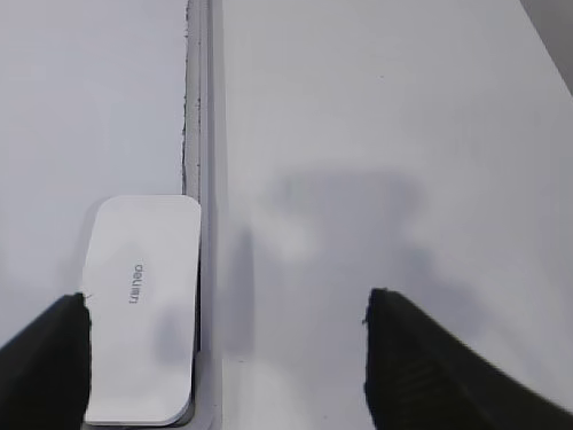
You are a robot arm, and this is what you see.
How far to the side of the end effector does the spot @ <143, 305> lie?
Left by 3.9 cm

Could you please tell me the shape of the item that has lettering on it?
It is a flat rectangle with rounded corners.

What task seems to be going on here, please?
The gripper appears to be open over the table, possibly to pick up or having just put down the item at the lower left, though the photo alone doesn't make it certain.

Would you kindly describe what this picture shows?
A white, flat item with small grey lettering lies at the lower left on a pale, slightly shiny surface, beside a seam running up the photo, with two dark, blurry gripper fingers at the bottom edge.

